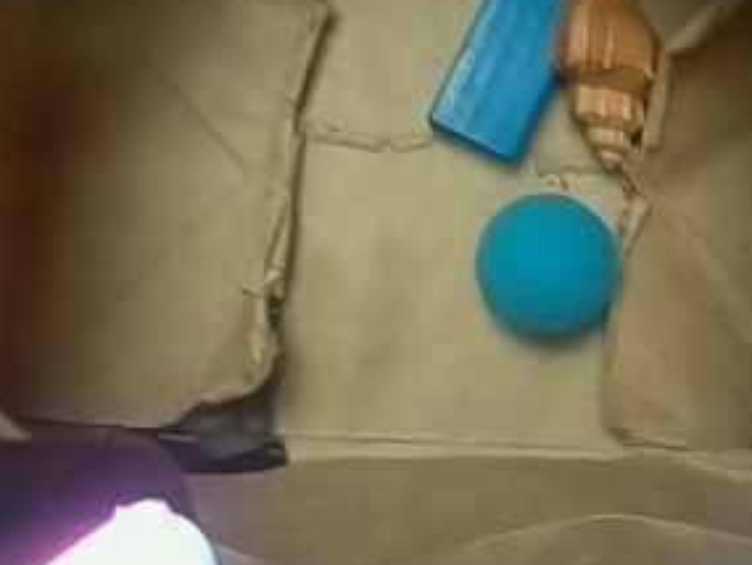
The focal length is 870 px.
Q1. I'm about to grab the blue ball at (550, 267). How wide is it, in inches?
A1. 1.6 in.

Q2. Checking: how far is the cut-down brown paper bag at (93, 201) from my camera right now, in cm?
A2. 26.8 cm.

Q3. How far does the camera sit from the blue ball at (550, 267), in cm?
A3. 24.1 cm.

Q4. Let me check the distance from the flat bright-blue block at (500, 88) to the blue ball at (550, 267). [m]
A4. 0.057 m.

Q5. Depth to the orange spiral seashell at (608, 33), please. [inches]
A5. 9.8 in.

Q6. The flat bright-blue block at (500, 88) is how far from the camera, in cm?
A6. 26.2 cm.

